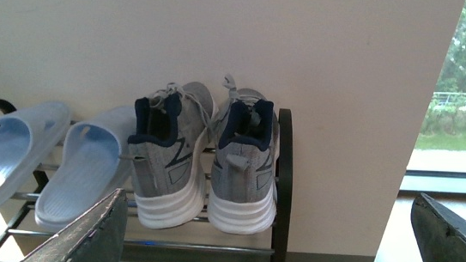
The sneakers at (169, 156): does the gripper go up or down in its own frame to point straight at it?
down

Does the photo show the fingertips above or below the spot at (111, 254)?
above

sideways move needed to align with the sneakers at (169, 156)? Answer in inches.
3.6 inches to the left

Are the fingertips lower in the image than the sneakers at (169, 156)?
yes

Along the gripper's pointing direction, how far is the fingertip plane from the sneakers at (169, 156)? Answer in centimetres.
24.6 centimetres

